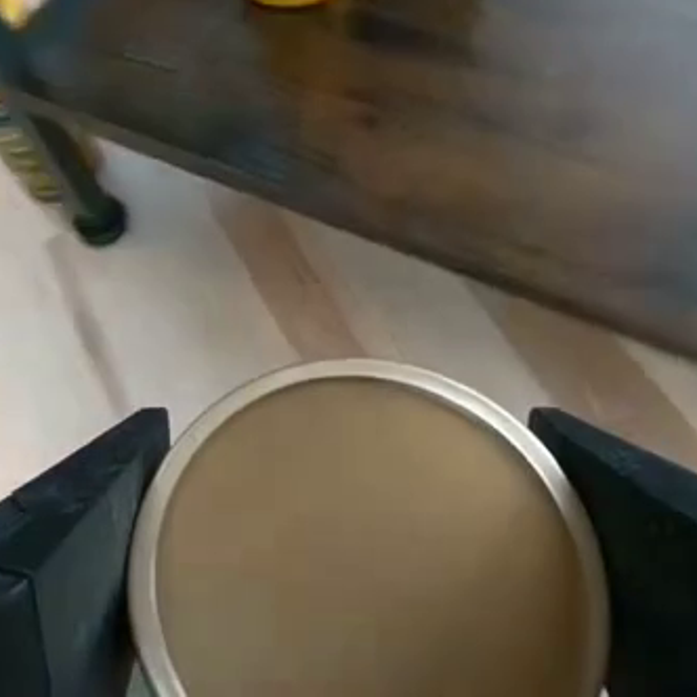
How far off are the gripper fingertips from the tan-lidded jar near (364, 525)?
2.7 centimeters in a straight line.
